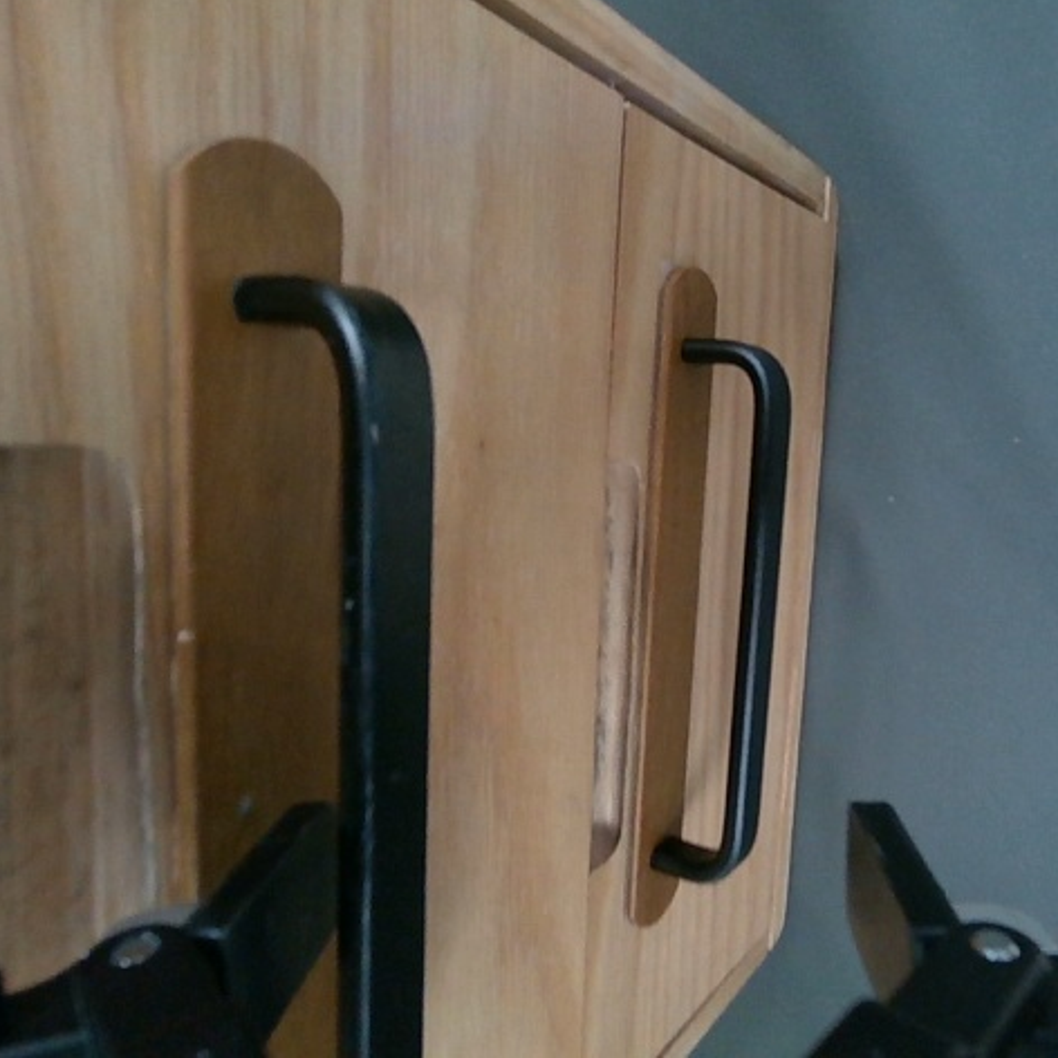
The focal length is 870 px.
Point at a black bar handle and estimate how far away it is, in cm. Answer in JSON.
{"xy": [386, 395], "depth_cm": 12.8}
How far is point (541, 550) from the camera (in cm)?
21.9
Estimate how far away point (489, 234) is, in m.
0.192
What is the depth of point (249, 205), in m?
0.143
